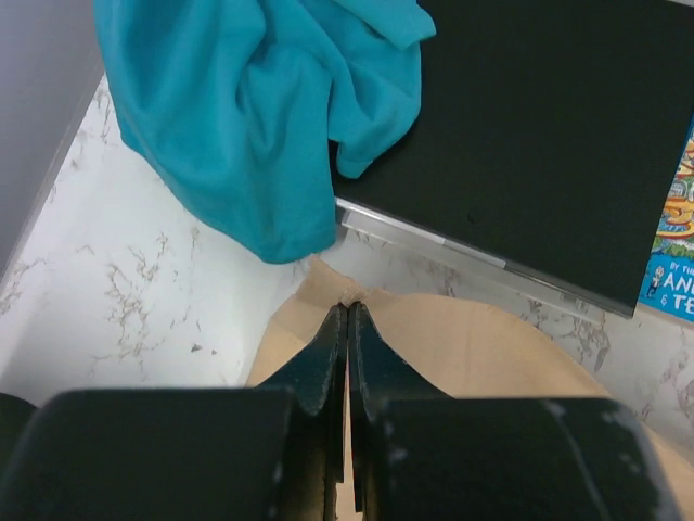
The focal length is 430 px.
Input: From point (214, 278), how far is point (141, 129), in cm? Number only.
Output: 12.5
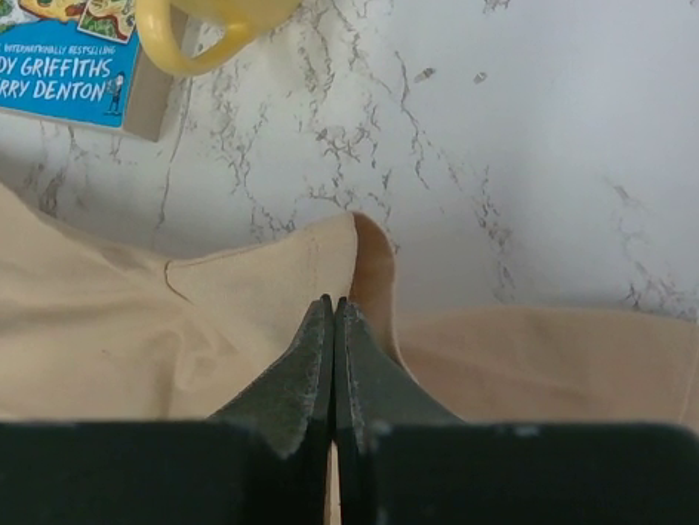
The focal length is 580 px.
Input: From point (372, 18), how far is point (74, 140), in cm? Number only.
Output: 17.9
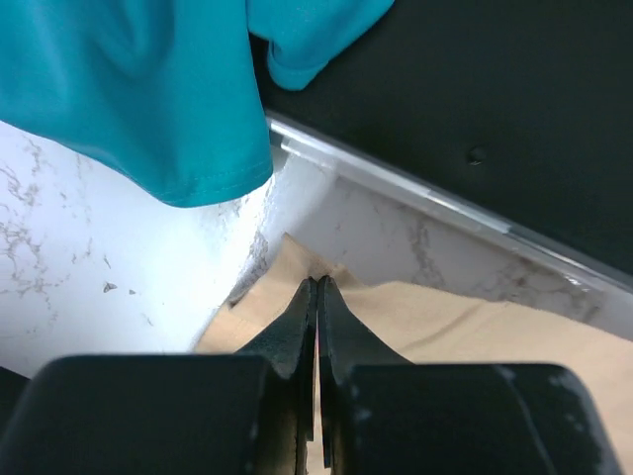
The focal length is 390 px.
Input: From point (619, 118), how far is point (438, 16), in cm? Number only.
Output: 9.2
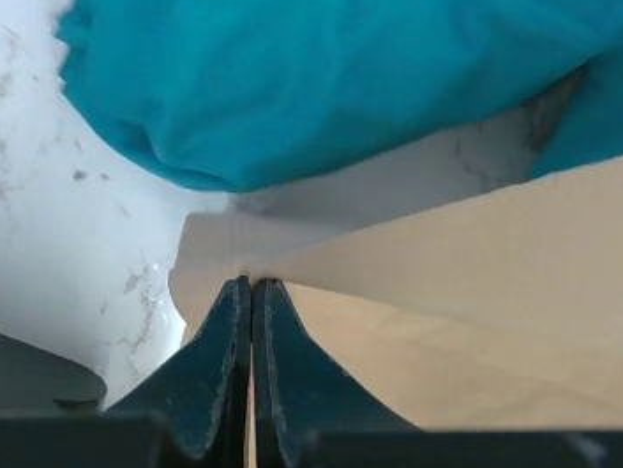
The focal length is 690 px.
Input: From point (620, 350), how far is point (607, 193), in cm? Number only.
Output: 4.9
